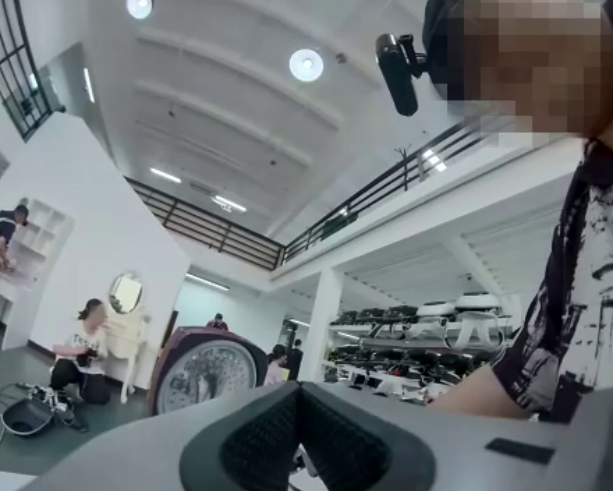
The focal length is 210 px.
(1) Give me the range from the camera to the spot at [241, 371]. No need to be exact. Write numbers in words.
Solution: forty-one centimetres
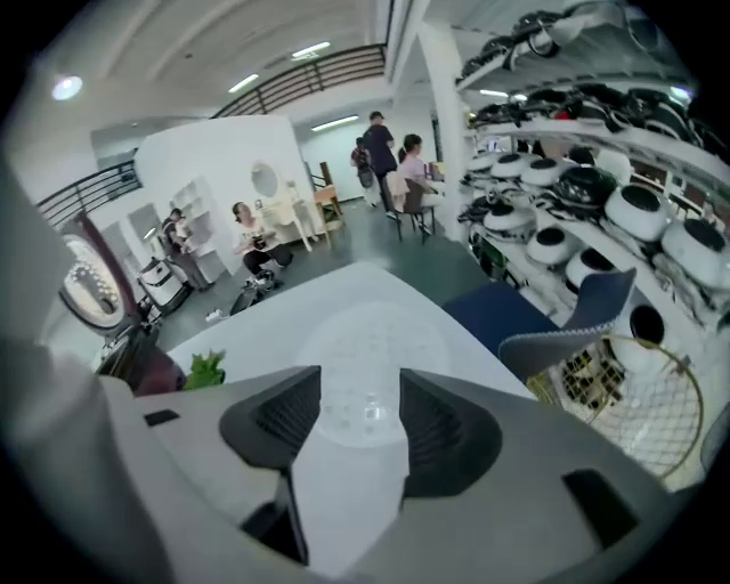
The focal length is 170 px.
(2) Give me the range from the camera to the spot at [514, 322]. No need to be exact. Write numbers in words.
Solution: fifty-four centimetres
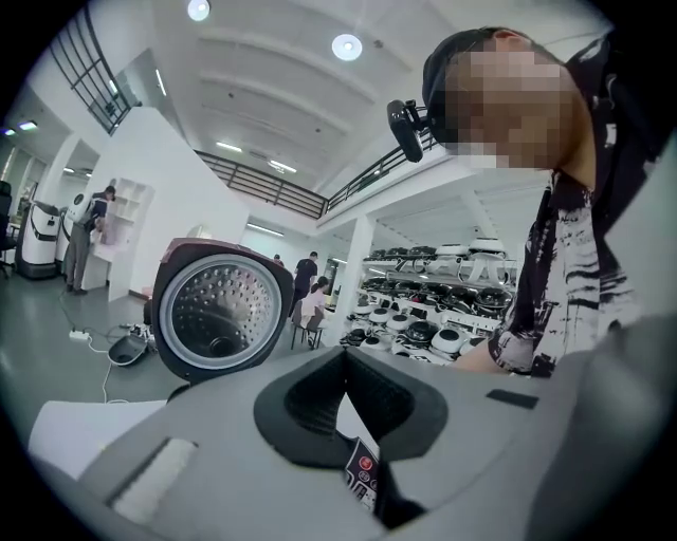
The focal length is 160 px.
(3) Give me the range from the camera to the spot at [339, 254]. No need to be exact. Write numbers in words.
Solution: six hundred fifty-two centimetres
